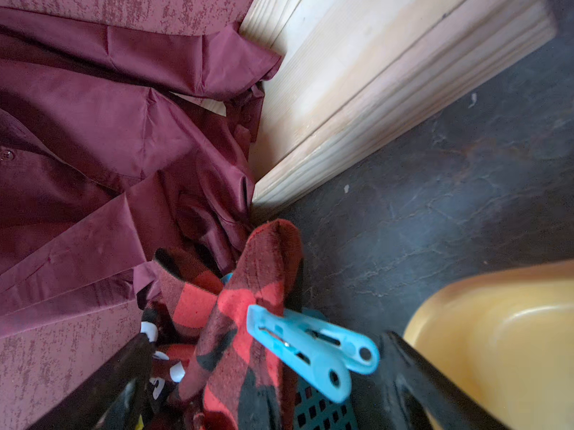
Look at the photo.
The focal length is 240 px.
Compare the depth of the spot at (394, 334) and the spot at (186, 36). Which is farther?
The spot at (186, 36) is farther.
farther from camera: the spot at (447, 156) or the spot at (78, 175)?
That's the spot at (78, 175).
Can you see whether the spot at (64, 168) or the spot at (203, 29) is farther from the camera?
Looks like the spot at (203, 29).
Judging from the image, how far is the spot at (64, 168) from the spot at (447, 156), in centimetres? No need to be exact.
Somewhere around 40 centimeters.
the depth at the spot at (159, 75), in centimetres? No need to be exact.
About 31 centimeters from the camera.
